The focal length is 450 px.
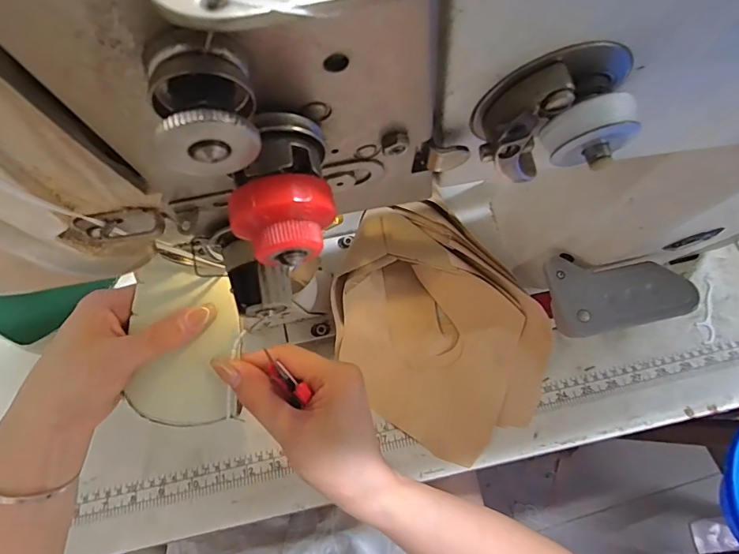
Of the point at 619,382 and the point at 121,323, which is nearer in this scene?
the point at 121,323

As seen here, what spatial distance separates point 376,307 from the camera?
445mm

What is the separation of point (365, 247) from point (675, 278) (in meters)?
0.26

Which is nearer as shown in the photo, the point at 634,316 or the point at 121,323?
the point at 121,323

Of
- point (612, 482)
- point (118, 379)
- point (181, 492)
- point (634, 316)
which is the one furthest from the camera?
point (612, 482)

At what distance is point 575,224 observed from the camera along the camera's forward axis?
1.138ft

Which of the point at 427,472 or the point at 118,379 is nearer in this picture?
the point at 118,379

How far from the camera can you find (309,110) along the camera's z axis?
0.318 feet

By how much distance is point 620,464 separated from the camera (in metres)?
1.12

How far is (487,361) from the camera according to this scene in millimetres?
435

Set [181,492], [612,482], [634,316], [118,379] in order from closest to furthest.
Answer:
[118,379]
[634,316]
[181,492]
[612,482]

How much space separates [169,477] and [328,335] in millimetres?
194

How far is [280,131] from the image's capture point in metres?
0.09

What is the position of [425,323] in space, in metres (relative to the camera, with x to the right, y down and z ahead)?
(0.057, 0.047, 0.448)

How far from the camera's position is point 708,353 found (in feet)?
1.44

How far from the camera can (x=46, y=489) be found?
28.4 cm

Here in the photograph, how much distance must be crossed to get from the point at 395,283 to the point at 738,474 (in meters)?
0.46

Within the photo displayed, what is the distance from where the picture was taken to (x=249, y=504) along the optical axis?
0.40m

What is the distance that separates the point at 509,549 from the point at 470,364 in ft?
0.54

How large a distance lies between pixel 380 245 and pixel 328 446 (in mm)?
191

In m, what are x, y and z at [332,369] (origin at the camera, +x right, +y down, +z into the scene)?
(-0.023, 0.058, 0.277)

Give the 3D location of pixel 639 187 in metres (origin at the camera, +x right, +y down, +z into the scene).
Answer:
(0.161, -0.054, 0.267)

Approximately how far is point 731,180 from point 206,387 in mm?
313
